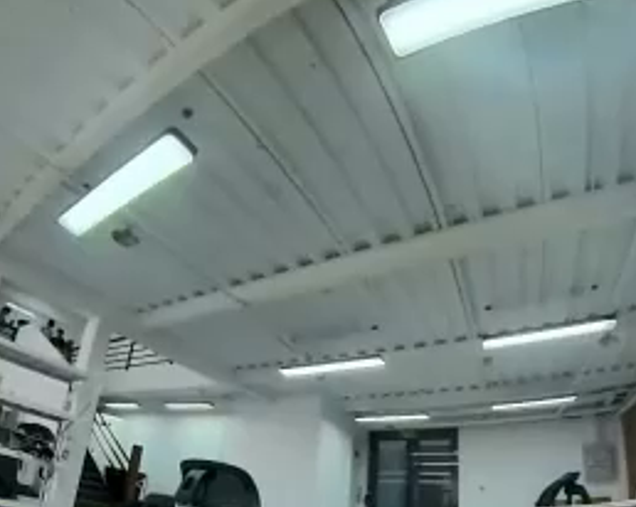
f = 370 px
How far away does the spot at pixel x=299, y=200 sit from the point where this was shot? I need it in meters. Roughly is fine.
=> About 2.56m.
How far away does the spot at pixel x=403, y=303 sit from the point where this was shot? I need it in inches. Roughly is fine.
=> 144in from the camera.
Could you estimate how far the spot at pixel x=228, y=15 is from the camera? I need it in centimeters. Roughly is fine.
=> I'd say 148cm.
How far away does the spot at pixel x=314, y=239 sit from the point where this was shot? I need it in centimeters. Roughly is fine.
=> It's about 290cm away.
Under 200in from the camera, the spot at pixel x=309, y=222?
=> yep
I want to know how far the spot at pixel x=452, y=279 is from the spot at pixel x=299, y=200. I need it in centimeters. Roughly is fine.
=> Straight line: 156cm.
